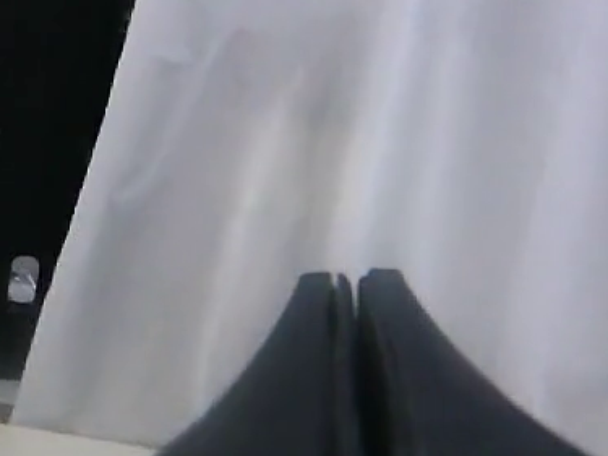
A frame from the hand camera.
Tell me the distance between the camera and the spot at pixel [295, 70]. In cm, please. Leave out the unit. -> 63.4
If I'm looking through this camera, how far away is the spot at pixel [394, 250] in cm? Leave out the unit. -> 66.2
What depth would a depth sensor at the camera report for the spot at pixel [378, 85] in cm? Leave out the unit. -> 63.0
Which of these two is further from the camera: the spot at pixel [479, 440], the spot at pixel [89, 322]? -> spot at pixel [89, 322]
